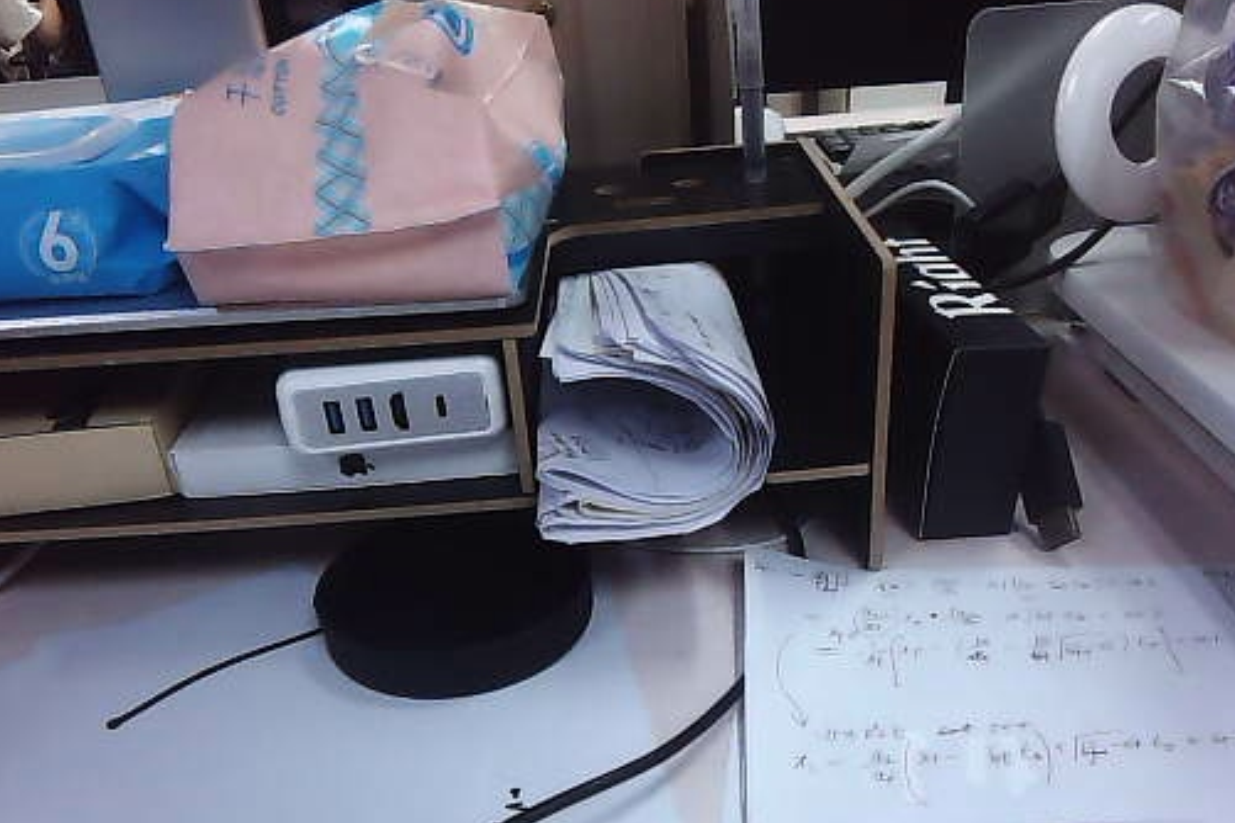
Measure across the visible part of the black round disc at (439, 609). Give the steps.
Real size ≈ 9.5 cm
Endpoints: (319, 626), (592, 589)
Size in pixels = √((592 − 319)² + (626 − 589)²) = 275 px
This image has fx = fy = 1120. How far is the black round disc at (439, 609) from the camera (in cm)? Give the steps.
Depth = focal length × real size / size in pixels = 1120 × 9.5 / 275 = 38.7 cm
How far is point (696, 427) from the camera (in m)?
0.389
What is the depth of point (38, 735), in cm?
37.1
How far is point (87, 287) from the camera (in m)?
0.377
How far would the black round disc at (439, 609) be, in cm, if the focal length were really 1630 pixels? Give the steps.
Depth = focal length × real size / size in pixels = 1630 × 9.5 / 275 = 56.3 cm
